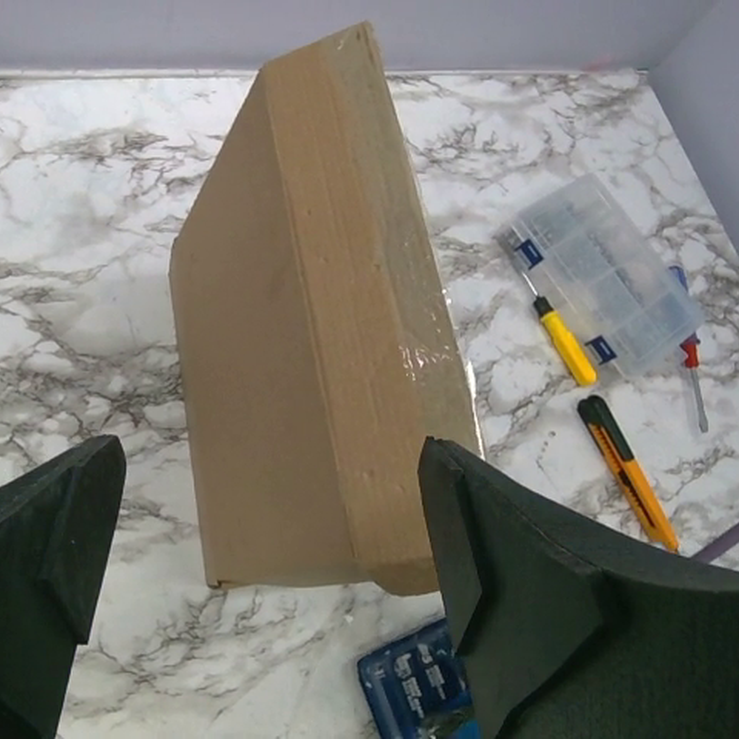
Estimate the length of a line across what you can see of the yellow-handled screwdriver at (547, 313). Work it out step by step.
True size ~ 13.3 cm
Endpoints: (522, 272), (590, 384)
Apparent size = sqrt((590 - 522)**2 + (384 - 272)**2) = 131 px
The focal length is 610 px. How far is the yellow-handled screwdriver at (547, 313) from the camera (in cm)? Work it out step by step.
Distance from the camera = focal length * true size / apparent size = 610 * 13.3 / 131 = 61.9 cm
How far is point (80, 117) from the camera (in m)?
0.550
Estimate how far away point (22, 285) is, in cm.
48.5
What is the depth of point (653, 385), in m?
0.635
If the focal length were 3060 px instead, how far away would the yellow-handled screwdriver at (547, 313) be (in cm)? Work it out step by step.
Distance from the camera = focal length * true size / apparent size = 3060 * 13.3 / 131 = 310.7 cm
